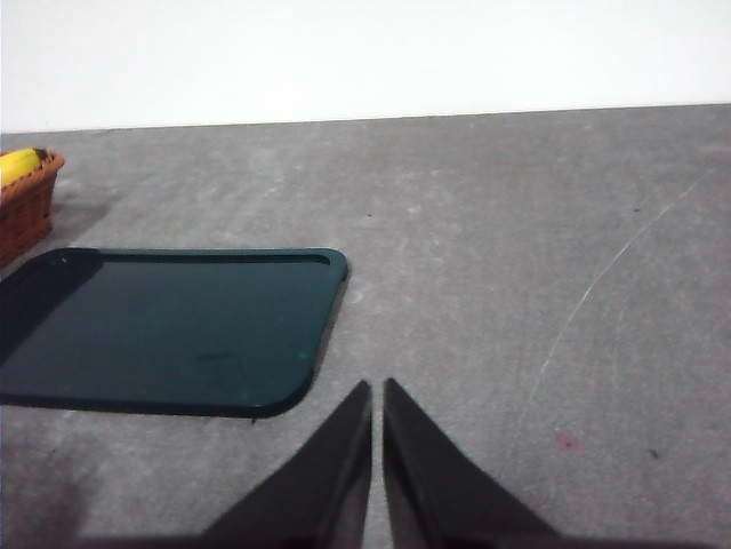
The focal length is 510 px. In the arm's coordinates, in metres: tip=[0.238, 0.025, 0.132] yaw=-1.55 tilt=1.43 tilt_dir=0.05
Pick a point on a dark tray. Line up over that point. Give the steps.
Dark tray: at (171, 325)
Going straight down, the gripper lands: below the image
Offset right in the image ≈ -0.151 m
Offset up in the image ≈ 0.189 m
Image right, in the arm's axes = (cos(yaw), sin(yaw)) = (cos(-1.55), sin(-1.55)) = (0.021, -1.000)
Image up, in the arm's axes = (-sin(yaw), cos(yaw)) = (1.000, 0.021)
Move = offset right × image right + offset up × image up = -0.151 × (0.021, -1.000) + 0.189 × (1.000, 0.021) = (0.186, 0.155) m
New position = tip + move = (0.238, 0.025) + (0.186, 0.155) = (0.424, 0.180) m
Length of the move = √(0.186² + 0.155²) = 0.242 m
Lined up already (within 0.02 m)? 0.242 ≥ 0.02, so no
